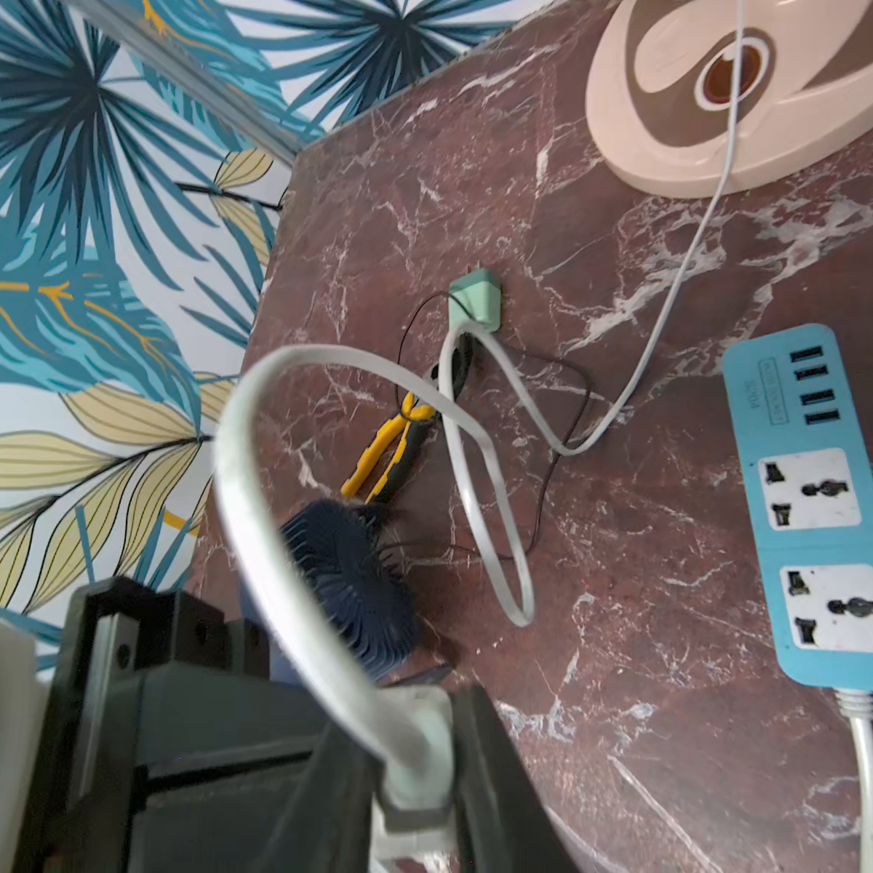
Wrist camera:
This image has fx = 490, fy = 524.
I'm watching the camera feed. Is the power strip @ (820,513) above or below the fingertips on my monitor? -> above
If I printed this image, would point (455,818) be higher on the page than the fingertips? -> no
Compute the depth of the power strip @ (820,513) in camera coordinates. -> 22.9cm
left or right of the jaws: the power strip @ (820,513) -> right
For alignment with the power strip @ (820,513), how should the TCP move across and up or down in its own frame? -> right: 19.0cm, down: 4.7cm
